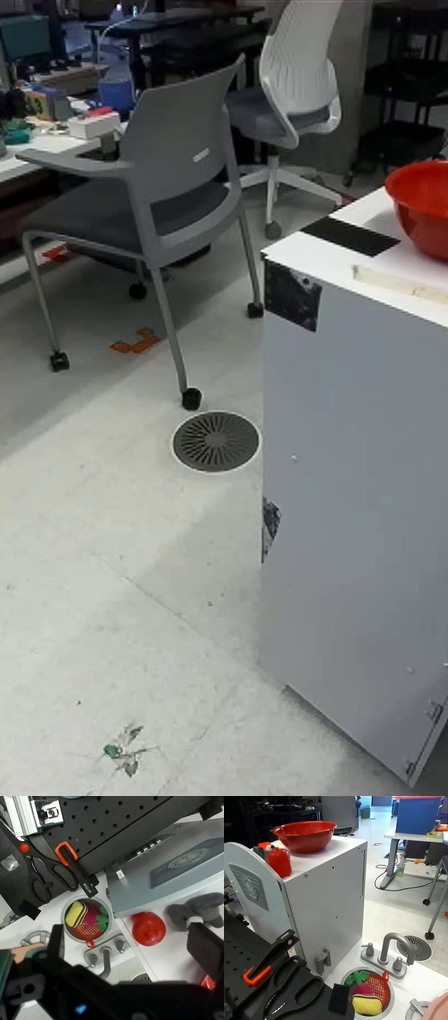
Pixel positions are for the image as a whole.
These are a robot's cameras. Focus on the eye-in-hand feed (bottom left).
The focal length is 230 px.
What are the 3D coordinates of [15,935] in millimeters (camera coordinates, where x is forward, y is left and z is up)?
(734, 324, -92)

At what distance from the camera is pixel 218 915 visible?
29.8cm

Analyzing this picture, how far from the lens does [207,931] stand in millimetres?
148

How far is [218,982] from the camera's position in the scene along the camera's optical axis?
93 millimetres

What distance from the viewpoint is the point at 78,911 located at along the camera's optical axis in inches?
27.86

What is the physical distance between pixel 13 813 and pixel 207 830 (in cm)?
33.3

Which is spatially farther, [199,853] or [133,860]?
[133,860]

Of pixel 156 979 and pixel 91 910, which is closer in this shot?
pixel 156 979

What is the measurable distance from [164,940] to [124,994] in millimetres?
259

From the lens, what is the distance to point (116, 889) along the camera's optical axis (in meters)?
0.411

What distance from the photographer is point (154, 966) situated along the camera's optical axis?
34.0cm

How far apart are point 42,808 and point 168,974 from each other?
324 mm

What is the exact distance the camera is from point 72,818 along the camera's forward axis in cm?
38.3

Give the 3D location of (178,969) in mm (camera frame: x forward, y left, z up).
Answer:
(342, -94, -89)

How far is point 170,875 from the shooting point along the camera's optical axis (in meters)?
0.318

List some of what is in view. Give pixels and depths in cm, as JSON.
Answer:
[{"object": "grey plush toy", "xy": [194, 911], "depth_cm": 28.5}]

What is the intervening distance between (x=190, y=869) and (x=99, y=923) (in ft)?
1.547

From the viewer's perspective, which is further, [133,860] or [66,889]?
[133,860]
